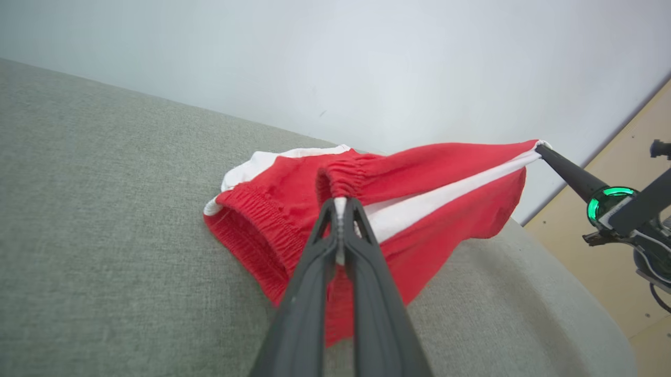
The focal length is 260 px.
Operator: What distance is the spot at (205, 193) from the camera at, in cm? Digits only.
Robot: 20.0
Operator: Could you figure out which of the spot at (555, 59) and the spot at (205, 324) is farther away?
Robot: spot at (555, 59)
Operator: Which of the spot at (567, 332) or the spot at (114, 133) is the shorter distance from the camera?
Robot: spot at (114, 133)
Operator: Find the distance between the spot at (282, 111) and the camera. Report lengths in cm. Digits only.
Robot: 53.0
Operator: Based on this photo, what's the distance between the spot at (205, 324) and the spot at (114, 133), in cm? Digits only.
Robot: 18.6
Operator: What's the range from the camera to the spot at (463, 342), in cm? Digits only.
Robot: 21.2
